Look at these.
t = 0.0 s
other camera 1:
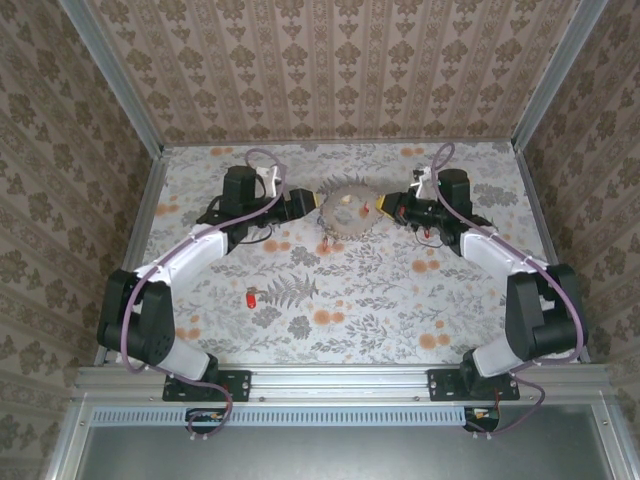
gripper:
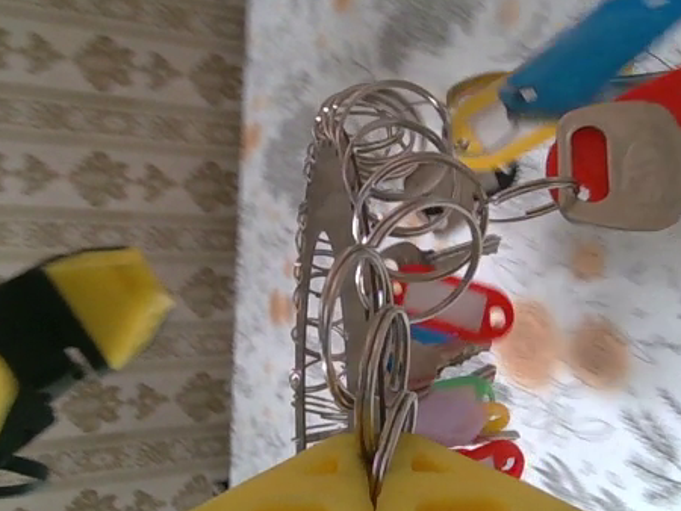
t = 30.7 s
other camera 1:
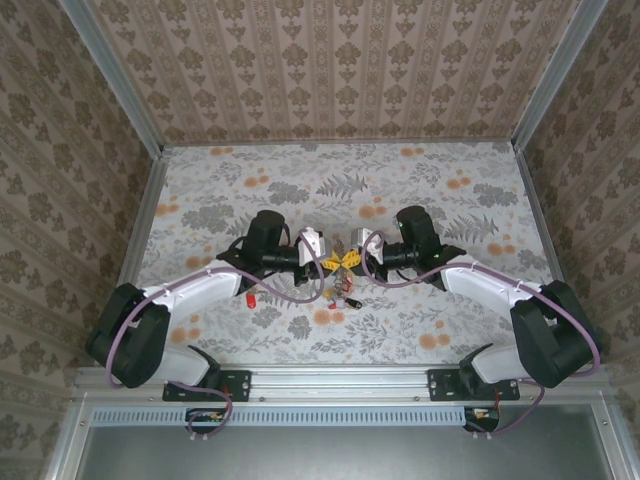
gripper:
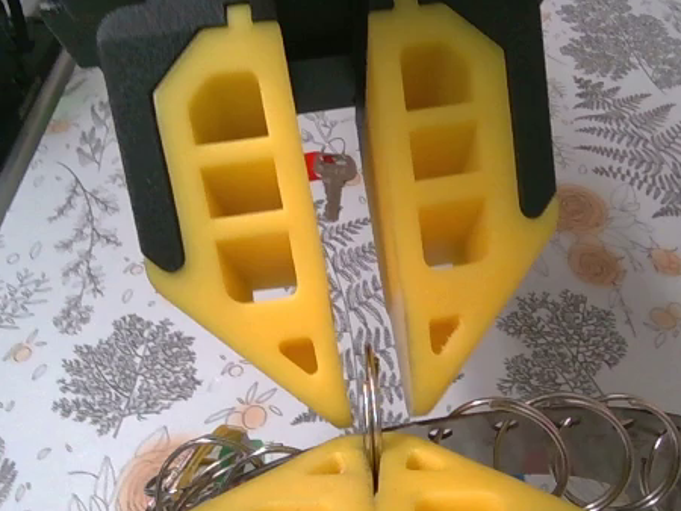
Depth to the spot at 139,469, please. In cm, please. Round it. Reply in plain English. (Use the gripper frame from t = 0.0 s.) From where the picture was taken, the spot at 139,469 is about 78 cm away.
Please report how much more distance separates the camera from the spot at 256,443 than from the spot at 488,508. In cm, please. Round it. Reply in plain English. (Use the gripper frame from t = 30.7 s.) The offset in depth of the spot at 256,443 relative to the spot at 488,508 is 18 cm.
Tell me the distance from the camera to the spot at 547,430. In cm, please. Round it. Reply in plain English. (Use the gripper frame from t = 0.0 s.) The depth of the spot at 547,430 is 26 cm.
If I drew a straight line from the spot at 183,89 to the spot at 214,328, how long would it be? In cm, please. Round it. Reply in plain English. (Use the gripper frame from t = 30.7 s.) distance from the spot at 183,89 to the spot at 214,328 is roughly 4 cm
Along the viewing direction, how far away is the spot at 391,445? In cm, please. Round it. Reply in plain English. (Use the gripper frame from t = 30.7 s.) Seen from the camera, the spot at 391,445 lies at a depth of 9 cm.
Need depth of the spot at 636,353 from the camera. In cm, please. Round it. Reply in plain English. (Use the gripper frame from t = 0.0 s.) The z-distance from the camera to the spot at 636,353 is 22 cm.
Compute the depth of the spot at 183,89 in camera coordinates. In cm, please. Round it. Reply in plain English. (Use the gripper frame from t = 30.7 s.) The camera is separated from the spot at 183,89 by 9 cm.
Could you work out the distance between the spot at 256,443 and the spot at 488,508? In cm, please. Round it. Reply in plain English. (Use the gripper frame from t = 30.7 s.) The distance separating the spot at 256,443 and the spot at 488,508 is roughly 19 cm.
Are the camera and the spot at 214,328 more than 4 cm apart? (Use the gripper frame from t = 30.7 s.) yes
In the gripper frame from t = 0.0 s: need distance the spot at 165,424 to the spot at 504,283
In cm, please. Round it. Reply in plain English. From the spot at 165,424 to the spot at 504,283 it is 63 cm.
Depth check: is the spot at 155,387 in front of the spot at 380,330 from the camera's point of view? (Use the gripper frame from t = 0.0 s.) no
